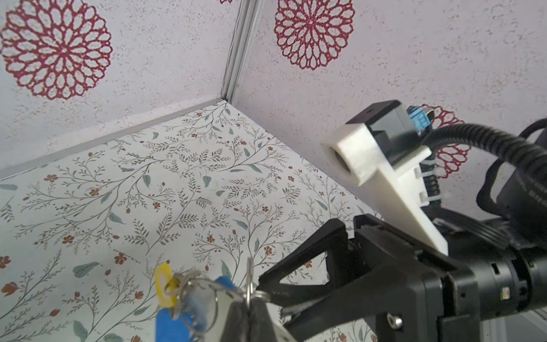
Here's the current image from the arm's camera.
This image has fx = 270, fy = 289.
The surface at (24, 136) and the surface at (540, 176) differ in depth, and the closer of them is the surface at (540, 176).
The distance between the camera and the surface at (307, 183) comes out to 66.3 centimetres.
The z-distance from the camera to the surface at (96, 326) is 31.7 centimetres.
